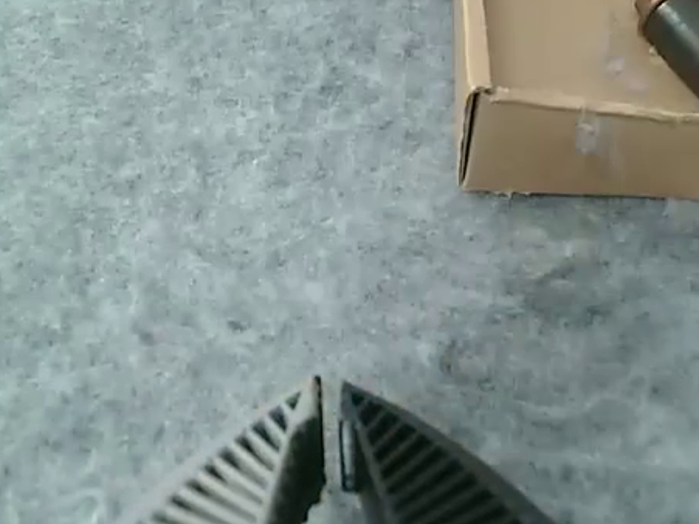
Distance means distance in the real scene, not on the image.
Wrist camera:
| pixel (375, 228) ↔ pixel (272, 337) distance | 1.6 inches. |
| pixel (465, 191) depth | 7.7 inches. |
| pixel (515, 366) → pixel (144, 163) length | 4.8 inches. |
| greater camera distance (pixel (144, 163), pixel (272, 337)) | Pixel (144, 163). |
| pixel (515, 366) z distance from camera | 6.8 inches. |
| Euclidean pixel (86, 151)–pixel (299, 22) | 3.1 inches. |
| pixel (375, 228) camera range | 7.6 inches. |
